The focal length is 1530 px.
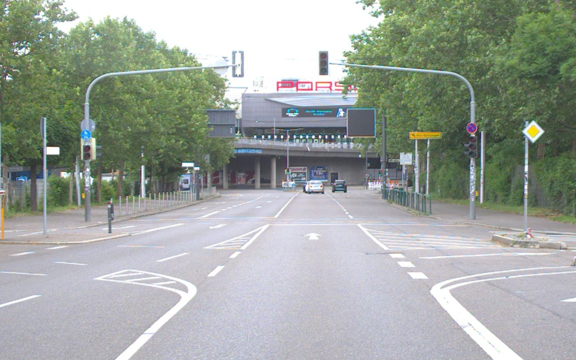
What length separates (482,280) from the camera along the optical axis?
75.9 ft

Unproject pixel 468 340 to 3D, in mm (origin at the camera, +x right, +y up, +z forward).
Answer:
(1716, -1519, 14535)

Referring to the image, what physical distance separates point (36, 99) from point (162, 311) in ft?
150

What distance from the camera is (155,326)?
1576 centimetres

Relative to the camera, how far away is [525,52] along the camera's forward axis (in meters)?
60.8

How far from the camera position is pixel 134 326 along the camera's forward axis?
15846 mm

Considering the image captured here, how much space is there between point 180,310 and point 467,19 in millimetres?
49883

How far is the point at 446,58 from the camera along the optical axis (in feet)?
220

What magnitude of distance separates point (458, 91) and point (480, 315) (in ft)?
191

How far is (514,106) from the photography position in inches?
2505

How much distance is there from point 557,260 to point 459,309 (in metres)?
11.4

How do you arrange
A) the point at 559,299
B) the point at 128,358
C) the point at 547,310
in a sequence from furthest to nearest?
the point at 559,299 > the point at 547,310 > the point at 128,358

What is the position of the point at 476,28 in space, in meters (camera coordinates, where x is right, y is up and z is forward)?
(8.00, 6.39, 65.12)

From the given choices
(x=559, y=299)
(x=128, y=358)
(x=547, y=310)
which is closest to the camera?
(x=128, y=358)

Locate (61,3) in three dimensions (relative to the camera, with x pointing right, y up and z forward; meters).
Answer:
(-9.34, 7.23, 63.55)

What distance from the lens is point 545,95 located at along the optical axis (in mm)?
59894

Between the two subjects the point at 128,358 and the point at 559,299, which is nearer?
the point at 128,358

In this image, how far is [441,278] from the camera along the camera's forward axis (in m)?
23.3

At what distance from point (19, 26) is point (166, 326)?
165 feet

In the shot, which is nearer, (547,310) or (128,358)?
(128,358)

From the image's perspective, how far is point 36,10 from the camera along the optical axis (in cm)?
6062

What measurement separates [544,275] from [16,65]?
42406 millimetres
